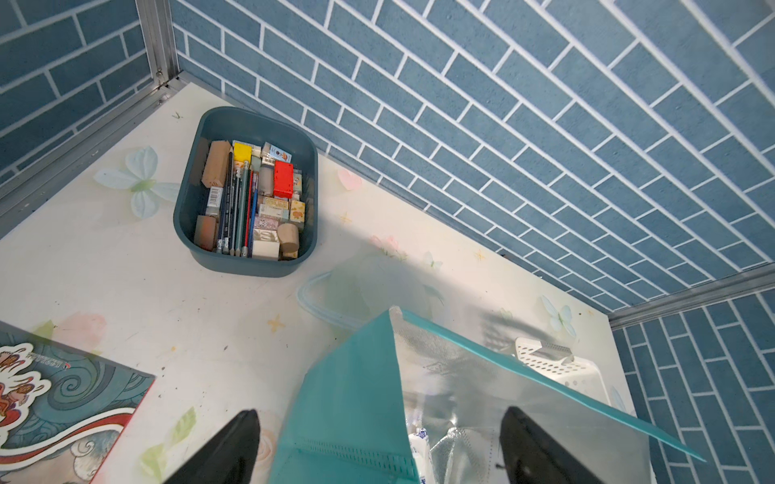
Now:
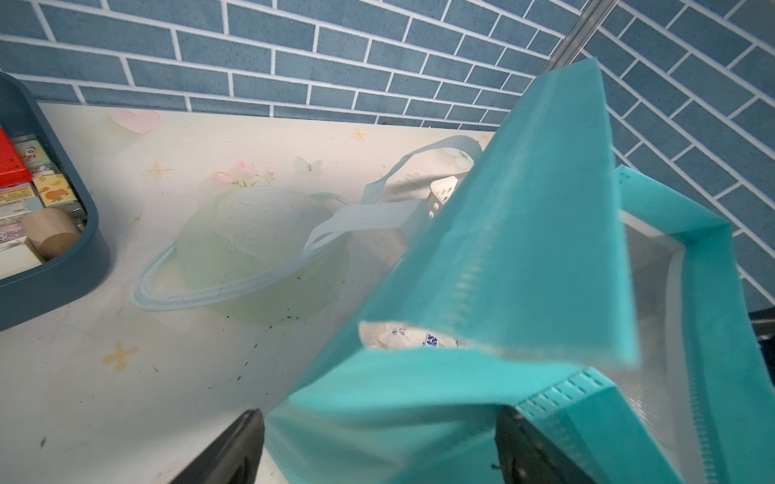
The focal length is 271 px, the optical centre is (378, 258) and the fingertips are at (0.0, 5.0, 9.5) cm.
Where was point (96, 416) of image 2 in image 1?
[250, 351]
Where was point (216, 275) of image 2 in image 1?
[342, 306]
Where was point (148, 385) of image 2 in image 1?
[279, 352]
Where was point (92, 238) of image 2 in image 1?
[306, 256]
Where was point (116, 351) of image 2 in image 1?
[275, 320]
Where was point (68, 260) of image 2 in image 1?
[292, 263]
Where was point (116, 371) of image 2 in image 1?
[270, 332]
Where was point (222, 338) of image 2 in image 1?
[326, 351]
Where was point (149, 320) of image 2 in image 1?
[297, 312]
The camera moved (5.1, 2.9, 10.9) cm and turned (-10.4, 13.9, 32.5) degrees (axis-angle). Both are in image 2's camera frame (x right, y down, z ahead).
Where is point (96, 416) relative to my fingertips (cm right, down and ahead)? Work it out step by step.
Same point in image 1: (250, 351)
Lens distortion: small
Without the rotation = (250, 351) rotated by (10.4, -13.9, -32.5) degrees = (239, 384)
Parallax in x = 239 - 96 = 143 px
Pixels from centre = 239 - 378 = -139 px
Depth = (focal length × move right - pixels from centre × move ahead) / parallax = (271 × 5.1 - (-139) × 10.9) / 143 = (1382.1 - (-1515.1)) / 143 = 2897.2 / 143 = 20.3 cm
Right of the camera ≈ -21.3 cm
Down from the camera ≈ 11.0 cm
From the fingertips = (right, down, depth) - fingertips = (-21.3, 11.0, 20.3) - (0.0, 5.0, 9.5) = (-21.3, 6.0, 10.8) cm
Between the fingers? no
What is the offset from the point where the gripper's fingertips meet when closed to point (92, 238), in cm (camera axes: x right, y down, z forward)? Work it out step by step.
Same point in image 1: (306, 256)
Lens distortion: small
Without the rotation = (306, 256) rotated by (10.4, -13.9, -32.5) degrees = (230, 269)
Parallax in x = 230 - 92 = 138 px
Pixels from centre = 230 - 378 = -148 px
Depth = (focal length × move right - pixels from centre × move ahead) / parallax = (271 × 5.1 - (-148) × 10.9) / 138 = (1382.1 - (-1613.2)) / 138 = 2995.3 / 138 = 21.7 cm
Right of the camera = (x - centre x) × depth / focal length = (92 - 378) × 21.7 / 271 = -22.9 cm
Down from the camera = (y - centre y) × depth / focal length = (238 - 258) × 21.7 / 271 = -1.6 cm
From the fingertips = (right, down, depth) - fingertips = (-22.9, -1.6, 21.7) - (0.0, 5.0, 9.5) = (-22.9, -6.6, 12.2) cm
Between the fingers? no
